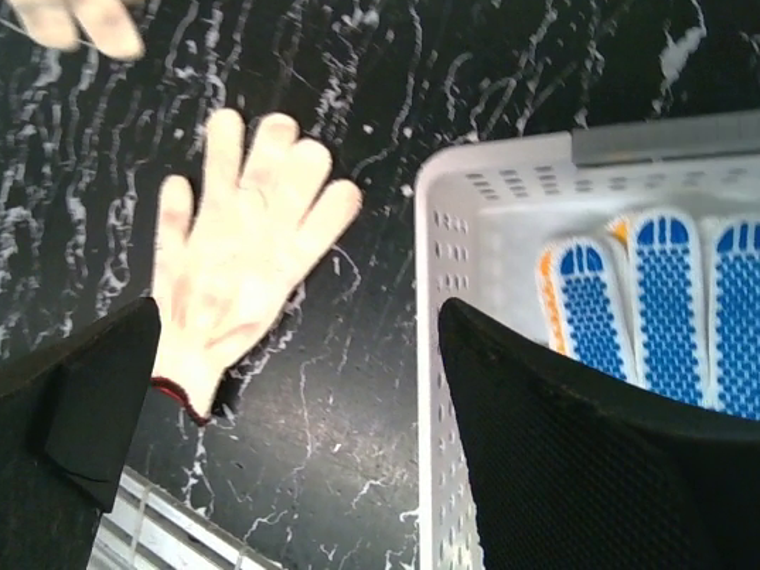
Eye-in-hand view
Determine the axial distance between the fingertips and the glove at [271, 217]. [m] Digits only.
0.172
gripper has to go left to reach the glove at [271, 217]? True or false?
True.
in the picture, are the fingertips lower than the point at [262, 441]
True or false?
False.
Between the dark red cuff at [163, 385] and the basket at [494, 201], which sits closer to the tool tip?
basket
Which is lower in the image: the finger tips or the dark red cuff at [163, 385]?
The dark red cuff at [163, 385].
